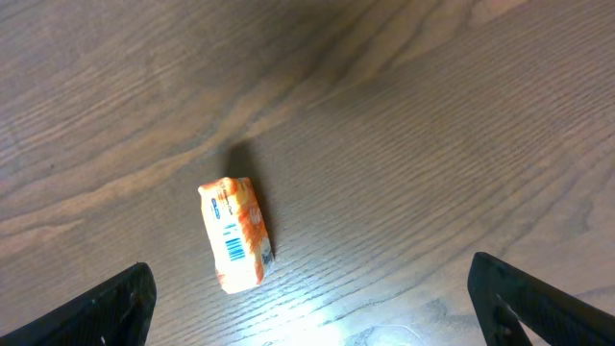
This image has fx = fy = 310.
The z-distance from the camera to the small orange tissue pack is 205 mm.
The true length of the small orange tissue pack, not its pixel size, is 74 mm.
